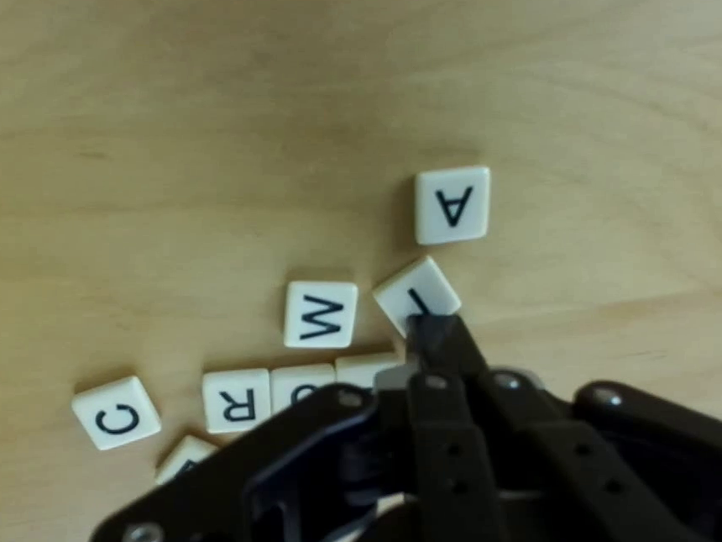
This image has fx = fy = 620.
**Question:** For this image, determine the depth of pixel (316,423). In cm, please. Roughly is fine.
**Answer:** Approximately 11 cm

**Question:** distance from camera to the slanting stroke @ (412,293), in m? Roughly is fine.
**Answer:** Approximately 0.17 m

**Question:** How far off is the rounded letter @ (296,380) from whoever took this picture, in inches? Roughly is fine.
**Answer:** Approximately 7 in

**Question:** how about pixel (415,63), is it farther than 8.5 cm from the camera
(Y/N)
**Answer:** Y

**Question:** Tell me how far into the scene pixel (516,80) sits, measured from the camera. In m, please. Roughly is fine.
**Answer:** Approximately 0.15 m

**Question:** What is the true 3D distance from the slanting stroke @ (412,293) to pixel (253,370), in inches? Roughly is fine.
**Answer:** Approximately 2 in

